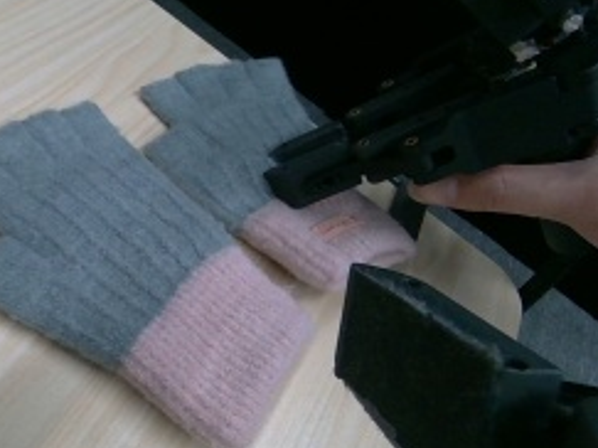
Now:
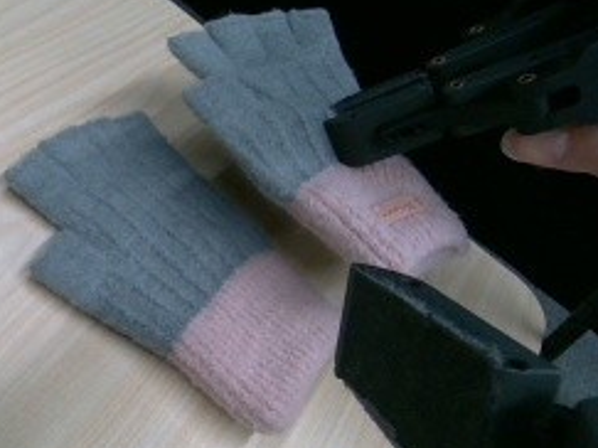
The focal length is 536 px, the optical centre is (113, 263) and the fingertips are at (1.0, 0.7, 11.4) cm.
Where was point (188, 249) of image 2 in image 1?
[140, 252]
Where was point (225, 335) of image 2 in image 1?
[180, 345]
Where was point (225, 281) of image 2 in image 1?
[180, 285]
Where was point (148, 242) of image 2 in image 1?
[97, 246]
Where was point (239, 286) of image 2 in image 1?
[196, 290]
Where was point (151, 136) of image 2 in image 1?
[102, 128]
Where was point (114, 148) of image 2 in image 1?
[60, 144]
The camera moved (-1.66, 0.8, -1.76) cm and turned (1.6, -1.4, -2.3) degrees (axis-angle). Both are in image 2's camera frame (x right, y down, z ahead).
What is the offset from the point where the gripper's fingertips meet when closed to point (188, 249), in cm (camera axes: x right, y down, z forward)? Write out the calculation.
Same point in image 1: (140, 252)
Lens distortion: small
Without the rotation = (140, 252) rotated by (-1.6, 1.4, 2.3) degrees = (153, 268)
Disparity in x = 153 - 188 = -35 px
Pixels from centre = 153 - 113 = 40 px
Depth = (focal length × move right - pixels from centre × move ahead) / disparity = (536 × (-1.66) - 40 × (-1.76)) / (-35) = (-889.76 - (-70.4)) / (-35) = -819.36 / (-35) = 23.4 cm
Right of the camera = (x - centre x) × depth / focal length = (188 - 113) × 23.4 / 536 = 3.3 cm
Down from the camera = (y - centre y) × depth / focal length = (249 - 263) × 23.4 / 536 = -0.6 cm
From the fingertips = (right, down, depth) - fingertips = (3.3, -0.6, 23.4) - (1.0, 0.7, 11.4) = (2.3, -1.3, 12.0) cm
Is that point where the fingertips would close? no
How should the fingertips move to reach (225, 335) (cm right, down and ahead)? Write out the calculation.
Same point in image 1: (180, 345)
Lens distortion: small
Without the rotation = (180, 345) rotated by (-1.6, 1.4, 2.3) degrees = (190, 364)
Disparity in x = 190 - 225 = -35 px
Pixels from centre = 190 - 113 = 77 px
Depth = (focal length × move right - pixels from centre × move ahead) / disparity = (536 × (-1.66) - 77 × (-1.76)) / (-35) = (-889.76 - (-135.52)) / (-35) = -754.24 / (-35) = 21.5 cm
Right of the camera = (x - centre x) × depth / focal length = (225 - 113) × 21.5 / 536 = 4.5 cm
Down from the camera = (y - centre y) × depth / focal length = (335 - 263) × 21.5 / 536 = 2.9 cm
From the fingertips = (right, down, depth) - fingertips = (4.5, 2.9, 21.5) - (1.0, 0.7, 11.4) = (3.5, 2.2, 10.1) cm
Is that point where the fingertips would close? no
